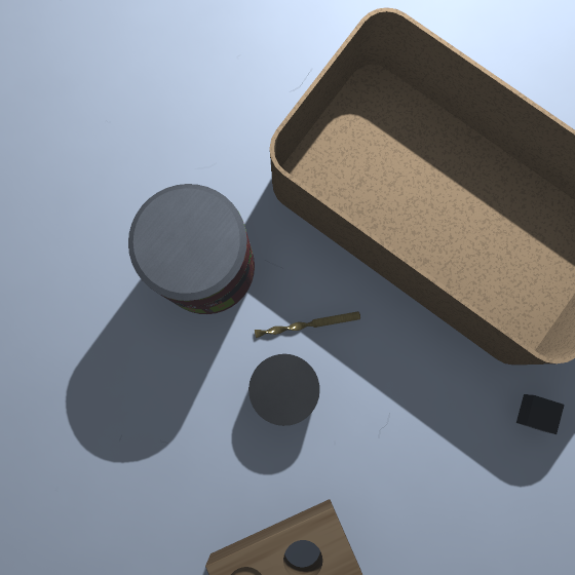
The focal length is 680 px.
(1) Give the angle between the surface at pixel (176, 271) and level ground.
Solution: 0°
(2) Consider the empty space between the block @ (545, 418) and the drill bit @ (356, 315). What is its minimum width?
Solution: 13.6 cm
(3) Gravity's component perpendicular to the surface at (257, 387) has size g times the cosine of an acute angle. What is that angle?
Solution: 0°
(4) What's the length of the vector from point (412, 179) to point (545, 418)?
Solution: 20.5 cm
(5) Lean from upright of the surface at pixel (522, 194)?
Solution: 90°
